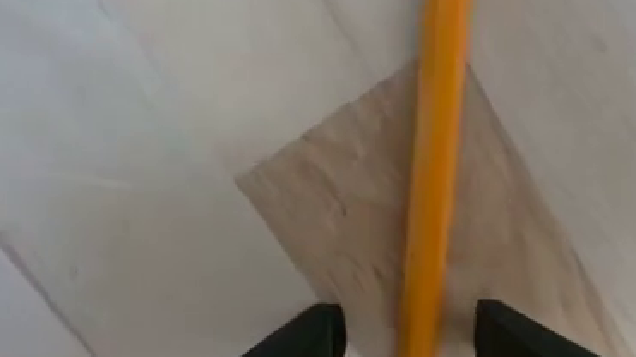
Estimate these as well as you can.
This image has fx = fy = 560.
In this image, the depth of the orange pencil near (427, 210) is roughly 8.8 cm.
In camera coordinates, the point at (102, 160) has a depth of 9.3 cm.
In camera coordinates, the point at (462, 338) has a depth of 9.5 cm.
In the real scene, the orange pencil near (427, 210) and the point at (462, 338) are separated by 2.5 cm, point to point.
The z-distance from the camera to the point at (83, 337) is 9.8 cm.
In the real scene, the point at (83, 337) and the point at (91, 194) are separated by 2.6 cm, point to point.
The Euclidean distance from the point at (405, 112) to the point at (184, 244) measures 4.3 cm.
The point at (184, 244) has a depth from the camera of 9.4 cm.
